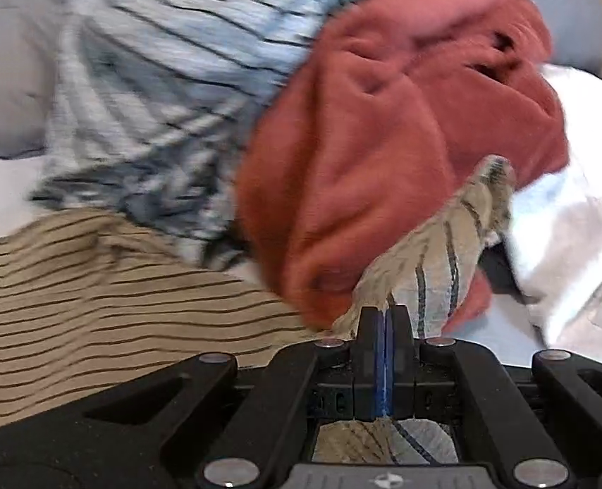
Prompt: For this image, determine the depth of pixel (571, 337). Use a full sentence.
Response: Measured from the camera, pixel (571, 337) is 17.1 inches away.

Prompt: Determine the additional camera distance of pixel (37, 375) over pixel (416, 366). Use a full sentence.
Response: Pixel (37, 375) is farther from the camera than pixel (416, 366) by 9.6 inches.

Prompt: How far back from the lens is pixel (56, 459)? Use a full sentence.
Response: The estimated depth of pixel (56, 459) from the camera is 2.5 inches.

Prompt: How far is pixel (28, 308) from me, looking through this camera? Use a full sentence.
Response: The range from the camera to pixel (28, 308) is 15.6 inches.

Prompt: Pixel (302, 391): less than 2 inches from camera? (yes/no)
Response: No.

